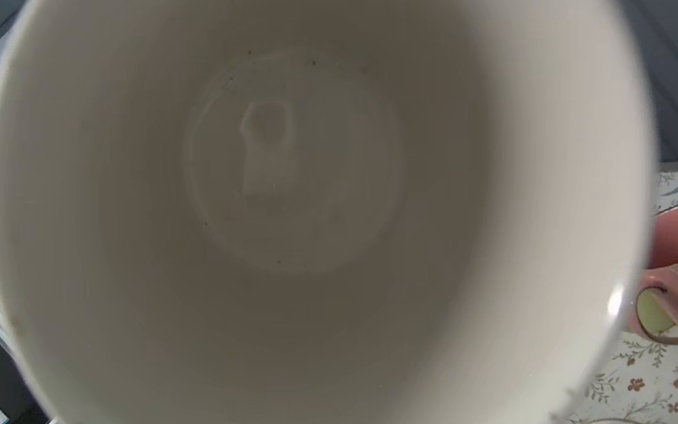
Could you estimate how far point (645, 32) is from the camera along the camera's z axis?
2.091ft

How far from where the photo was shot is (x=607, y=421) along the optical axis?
337mm

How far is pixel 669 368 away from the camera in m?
0.47

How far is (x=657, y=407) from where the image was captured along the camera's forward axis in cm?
45.1

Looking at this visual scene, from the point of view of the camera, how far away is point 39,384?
0.05 m

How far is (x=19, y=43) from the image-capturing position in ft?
0.16

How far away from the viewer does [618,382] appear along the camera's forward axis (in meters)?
0.50
